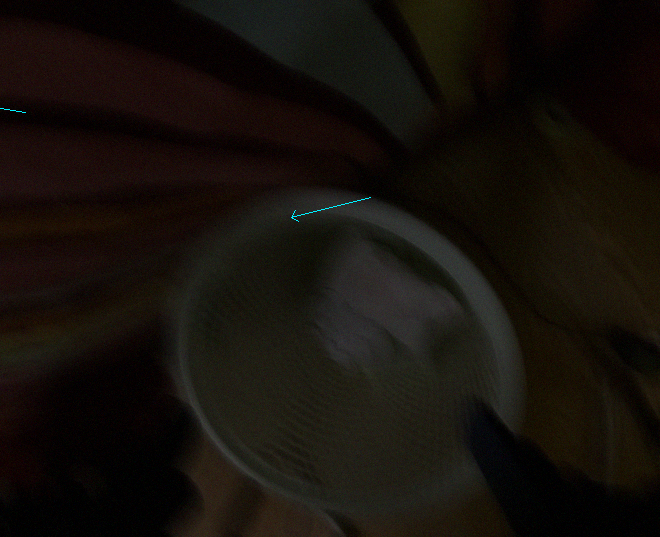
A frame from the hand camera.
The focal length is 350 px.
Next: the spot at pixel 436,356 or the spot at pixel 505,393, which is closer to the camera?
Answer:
the spot at pixel 505,393
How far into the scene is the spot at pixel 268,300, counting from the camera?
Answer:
13.5 inches
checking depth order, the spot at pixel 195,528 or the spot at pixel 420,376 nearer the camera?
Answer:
the spot at pixel 420,376
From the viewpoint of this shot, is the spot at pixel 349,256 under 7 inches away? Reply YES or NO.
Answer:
NO
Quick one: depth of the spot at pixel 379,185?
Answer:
16.0 inches
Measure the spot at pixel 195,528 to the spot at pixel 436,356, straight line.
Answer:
32.3 inches
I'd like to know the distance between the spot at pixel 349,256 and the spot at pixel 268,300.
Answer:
3.8 inches
